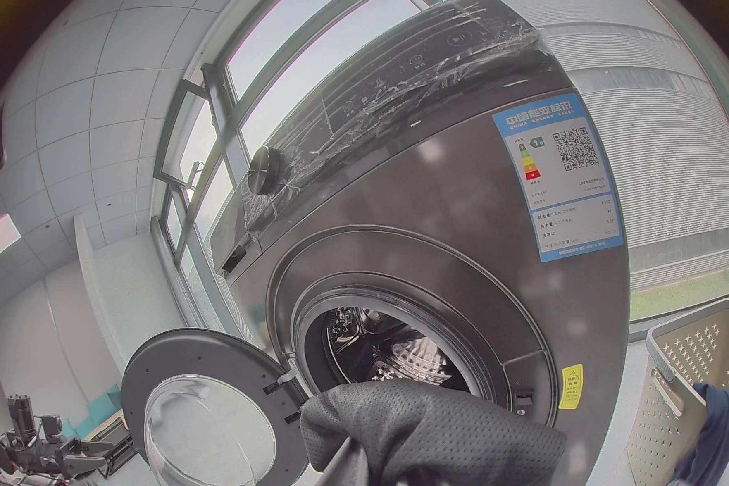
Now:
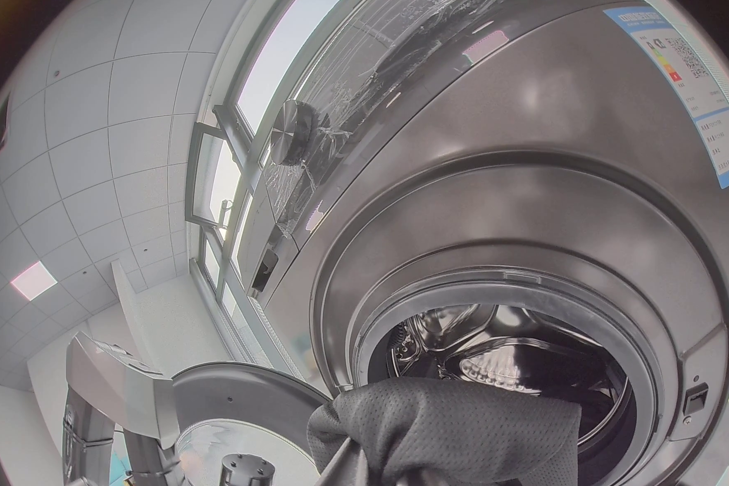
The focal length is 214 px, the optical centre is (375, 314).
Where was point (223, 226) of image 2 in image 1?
[191, 187]
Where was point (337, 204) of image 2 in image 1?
[290, 231]
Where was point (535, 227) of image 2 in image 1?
[397, 271]
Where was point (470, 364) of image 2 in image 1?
[401, 348]
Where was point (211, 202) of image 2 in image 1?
[182, 160]
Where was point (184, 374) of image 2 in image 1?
[159, 337]
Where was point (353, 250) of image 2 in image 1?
[299, 260]
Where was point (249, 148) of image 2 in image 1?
[230, 114]
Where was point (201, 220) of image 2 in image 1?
[169, 178]
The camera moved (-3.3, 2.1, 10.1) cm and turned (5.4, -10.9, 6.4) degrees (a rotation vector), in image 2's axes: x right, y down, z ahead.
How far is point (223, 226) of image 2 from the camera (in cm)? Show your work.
In image 1: (191, 187)
Lens distortion: too large to triangulate
Estimated depth ≈ 200.5 cm
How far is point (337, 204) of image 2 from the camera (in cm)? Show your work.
In image 1: (290, 231)
Lens distortion: too large to triangulate
Estimated depth ≈ 15.8 cm
